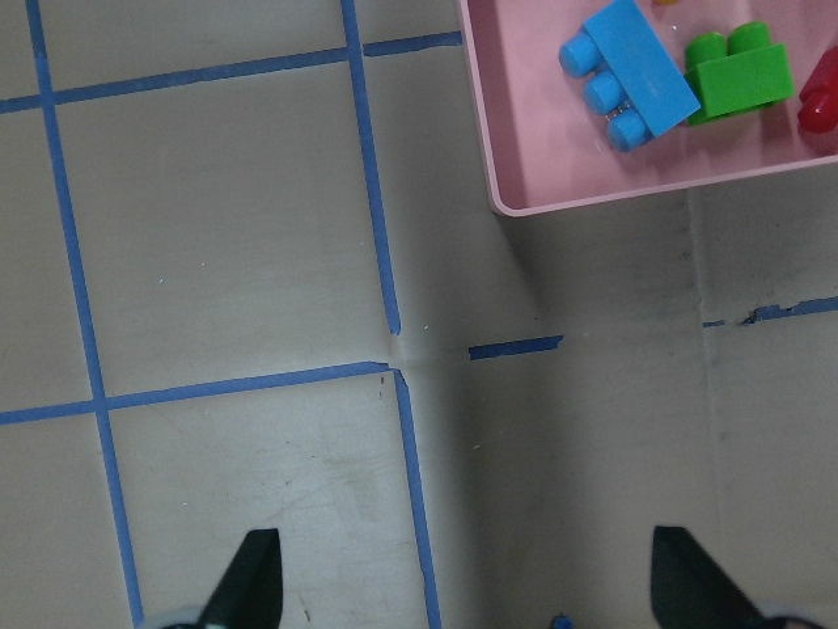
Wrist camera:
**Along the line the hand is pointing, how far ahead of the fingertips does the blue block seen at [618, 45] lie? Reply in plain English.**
The blue block seen at [618, 45] is 29.1 centimeters ahead.

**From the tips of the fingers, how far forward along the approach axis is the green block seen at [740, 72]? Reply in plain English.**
Close to 29.1 centimeters.

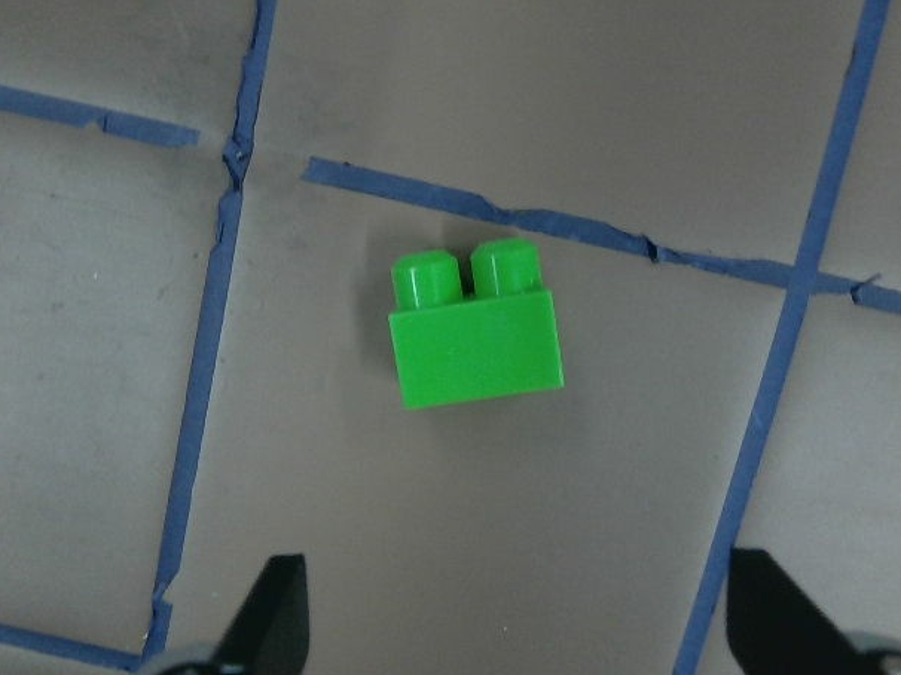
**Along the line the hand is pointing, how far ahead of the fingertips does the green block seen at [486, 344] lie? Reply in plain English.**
The green block seen at [486, 344] is 10.7 centimeters ahead.

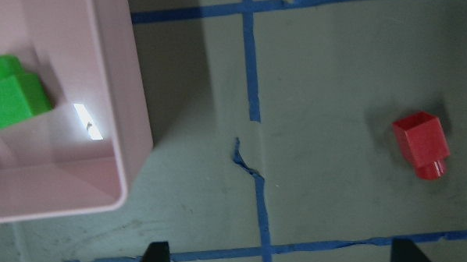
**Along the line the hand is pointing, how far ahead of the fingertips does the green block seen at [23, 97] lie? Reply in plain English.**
The green block seen at [23, 97] is 15.2 centimeters ahead.

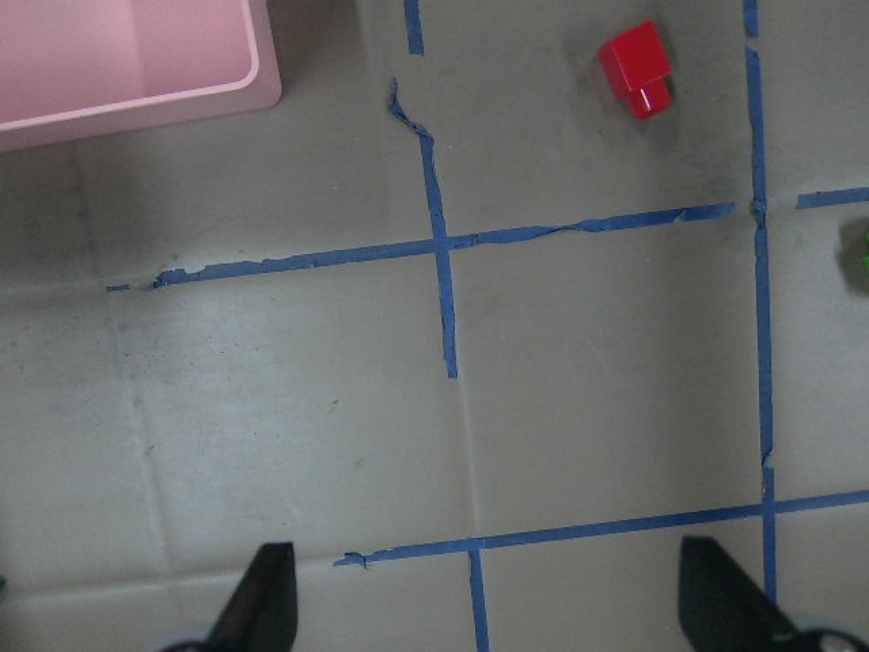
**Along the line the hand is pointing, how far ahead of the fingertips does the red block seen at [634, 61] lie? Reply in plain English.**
The red block seen at [634, 61] is 28.6 centimeters ahead.

